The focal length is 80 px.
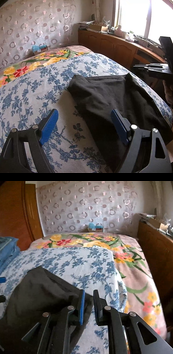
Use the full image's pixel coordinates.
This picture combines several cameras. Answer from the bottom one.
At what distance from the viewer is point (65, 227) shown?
1742 mm

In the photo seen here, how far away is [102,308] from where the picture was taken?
72 millimetres

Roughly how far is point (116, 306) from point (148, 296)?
40.1 centimetres

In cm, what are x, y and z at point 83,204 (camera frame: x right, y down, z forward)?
(-8.1, -131.6, 135.8)

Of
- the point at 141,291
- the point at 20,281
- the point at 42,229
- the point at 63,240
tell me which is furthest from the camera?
the point at 42,229

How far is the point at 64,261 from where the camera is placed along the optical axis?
24.1cm

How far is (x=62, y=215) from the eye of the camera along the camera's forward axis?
1.55 meters

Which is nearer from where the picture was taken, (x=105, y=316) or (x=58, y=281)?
(x=105, y=316)

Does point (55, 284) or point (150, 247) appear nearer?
point (55, 284)

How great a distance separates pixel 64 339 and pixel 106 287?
0.445 feet

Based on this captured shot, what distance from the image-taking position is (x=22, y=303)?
11.7 centimetres

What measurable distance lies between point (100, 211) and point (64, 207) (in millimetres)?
793

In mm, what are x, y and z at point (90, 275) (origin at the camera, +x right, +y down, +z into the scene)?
(9, 18, 191)

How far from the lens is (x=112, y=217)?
4.701ft

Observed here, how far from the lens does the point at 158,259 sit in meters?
0.87

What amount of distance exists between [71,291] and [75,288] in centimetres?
1.0

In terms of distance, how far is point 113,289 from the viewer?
0.507 feet
